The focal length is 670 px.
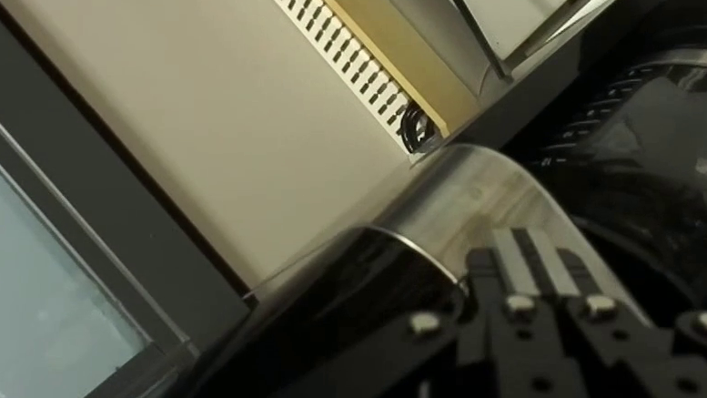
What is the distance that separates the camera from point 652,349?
11.2 centimetres

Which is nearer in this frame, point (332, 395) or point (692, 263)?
point (332, 395)

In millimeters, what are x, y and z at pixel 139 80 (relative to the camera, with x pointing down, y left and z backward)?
(-101, 182, -586)

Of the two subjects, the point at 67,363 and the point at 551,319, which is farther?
the point at 67,363

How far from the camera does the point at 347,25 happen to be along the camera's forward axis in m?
0.60

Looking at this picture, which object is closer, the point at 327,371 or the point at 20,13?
the point at 327,371

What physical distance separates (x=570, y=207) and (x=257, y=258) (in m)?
0.37

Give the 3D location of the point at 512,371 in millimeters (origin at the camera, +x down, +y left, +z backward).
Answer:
(26, -24, -100)

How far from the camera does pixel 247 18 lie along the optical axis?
0.64m

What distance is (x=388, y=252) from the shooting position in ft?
0.60

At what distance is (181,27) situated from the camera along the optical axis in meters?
0.61

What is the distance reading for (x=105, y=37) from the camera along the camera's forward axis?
585 millimetres

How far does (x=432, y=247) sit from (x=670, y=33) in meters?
0.22

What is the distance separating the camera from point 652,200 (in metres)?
0.26

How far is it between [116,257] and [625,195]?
1.320 ft

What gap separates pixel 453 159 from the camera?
0.661 feet

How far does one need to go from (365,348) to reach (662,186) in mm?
192
